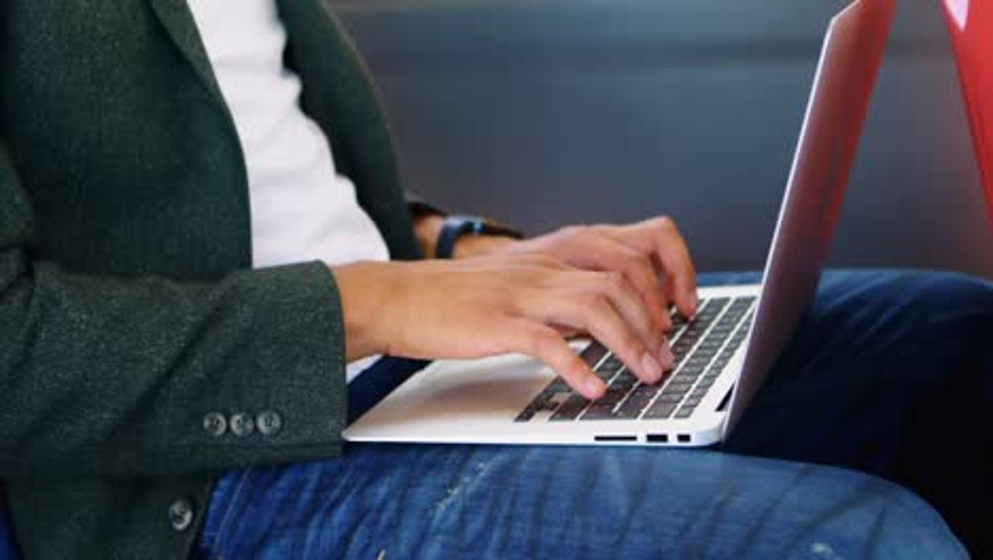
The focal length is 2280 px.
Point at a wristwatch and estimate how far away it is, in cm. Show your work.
Position in the image: (469, 230)
Edge pixels: (438, 238), (523, 234)
Size in the image = sqrt((523 - 438)^2 + (238 - 234)^2) = 85 px
Physical size: about 6.6 cm
Depth = focal length * physical size / size in the image = 2280 * 6.6 / 85 = 177.0 cm
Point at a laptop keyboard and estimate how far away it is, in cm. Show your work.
Position in the image: (673, 387)
Edge pixels: (516, 421), (750, 325)
Size in the image = sqrt((750 - 516)^2 + (421 - 325)^2) = 253 px
Physical size: about 15.8 cm
Depth = focal length * physical size / size in the image = 2280 * 15.8 / 253 = 142.4 cm
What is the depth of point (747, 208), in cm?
216.8
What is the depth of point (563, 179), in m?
2.20
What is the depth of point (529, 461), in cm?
130.7
